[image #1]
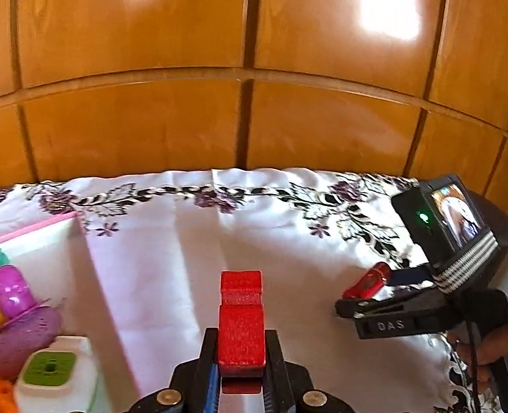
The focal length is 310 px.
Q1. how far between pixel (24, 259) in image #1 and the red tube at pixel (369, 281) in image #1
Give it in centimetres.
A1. about 37.2 cm

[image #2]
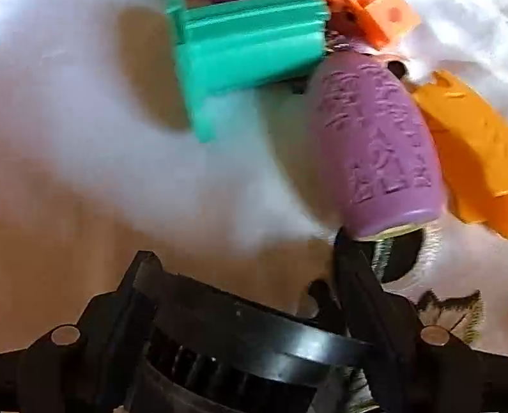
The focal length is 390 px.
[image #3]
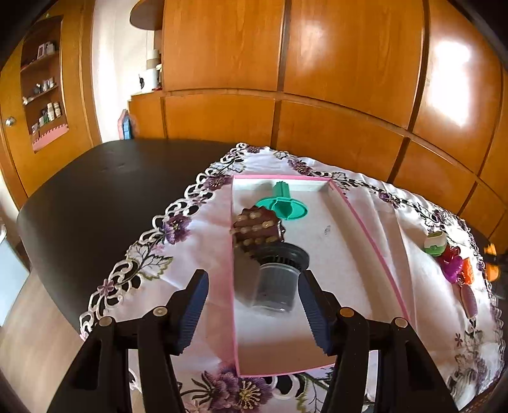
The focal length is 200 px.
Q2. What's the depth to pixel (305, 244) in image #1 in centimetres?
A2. about 36.1 cm

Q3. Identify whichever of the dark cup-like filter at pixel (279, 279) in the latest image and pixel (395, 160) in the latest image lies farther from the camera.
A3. pixel (395, 160) in the latest image

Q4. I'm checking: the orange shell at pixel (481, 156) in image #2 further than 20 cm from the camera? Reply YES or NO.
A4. NO

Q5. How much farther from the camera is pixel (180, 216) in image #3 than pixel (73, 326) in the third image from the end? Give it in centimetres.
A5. 8.1 cm

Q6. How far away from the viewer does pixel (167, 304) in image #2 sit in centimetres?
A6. about 8.6 cm

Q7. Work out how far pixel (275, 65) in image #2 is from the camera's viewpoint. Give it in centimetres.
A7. about 14.0 cm

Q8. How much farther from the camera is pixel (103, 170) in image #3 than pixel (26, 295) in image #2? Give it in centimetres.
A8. 29.8 cm

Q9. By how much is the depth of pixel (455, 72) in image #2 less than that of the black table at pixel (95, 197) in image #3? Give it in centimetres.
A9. 16.7 cm

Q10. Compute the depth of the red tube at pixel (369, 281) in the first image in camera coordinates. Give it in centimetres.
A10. about 28.7 cm

